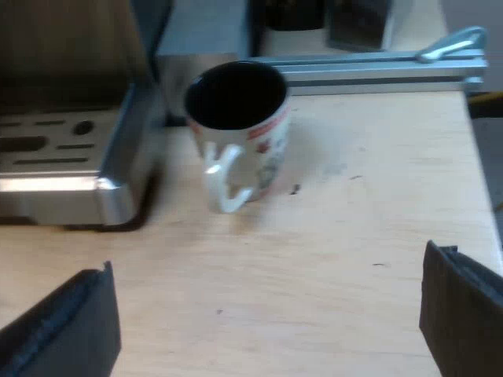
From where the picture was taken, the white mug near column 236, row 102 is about 42 cm away.
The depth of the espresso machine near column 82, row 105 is 44 cm.
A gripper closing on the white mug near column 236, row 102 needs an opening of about 7 cm.
